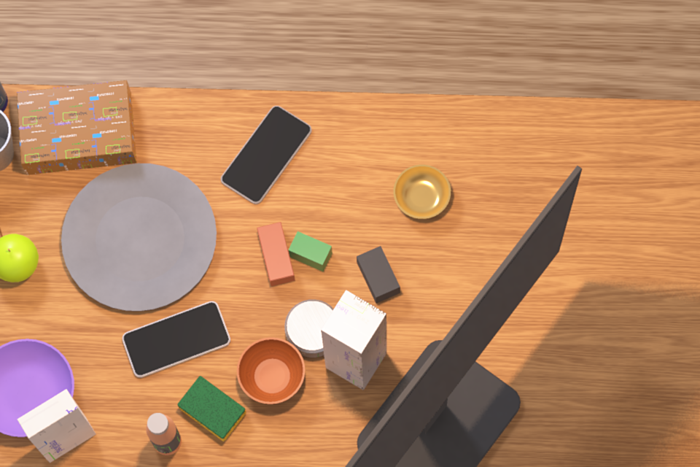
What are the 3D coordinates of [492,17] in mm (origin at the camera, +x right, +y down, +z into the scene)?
(300, -454, 3976)

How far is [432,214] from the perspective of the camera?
2945mm

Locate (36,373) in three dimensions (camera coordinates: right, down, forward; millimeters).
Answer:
(-480, 215, 2889)

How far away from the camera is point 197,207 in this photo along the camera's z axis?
2.958 meters

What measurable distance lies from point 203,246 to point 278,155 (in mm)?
191

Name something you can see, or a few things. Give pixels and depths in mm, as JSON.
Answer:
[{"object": "bowl", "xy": [270, 370], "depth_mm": 2884}, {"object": "phone", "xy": [266, 155], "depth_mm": 2989}]

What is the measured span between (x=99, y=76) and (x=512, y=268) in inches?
67.06

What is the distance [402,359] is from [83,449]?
502 millimetres

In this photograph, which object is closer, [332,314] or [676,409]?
[332,314]

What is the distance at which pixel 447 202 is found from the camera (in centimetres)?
293.8

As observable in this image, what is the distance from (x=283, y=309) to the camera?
2918mm

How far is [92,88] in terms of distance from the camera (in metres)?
2.983

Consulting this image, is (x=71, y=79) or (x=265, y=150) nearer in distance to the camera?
(x=265, y=150)

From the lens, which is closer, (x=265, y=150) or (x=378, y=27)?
(x=265, y=150)

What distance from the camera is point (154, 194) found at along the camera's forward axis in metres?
2.975

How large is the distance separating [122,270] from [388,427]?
0.710 meters

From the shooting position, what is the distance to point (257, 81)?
3.942m

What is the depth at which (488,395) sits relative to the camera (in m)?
2.858
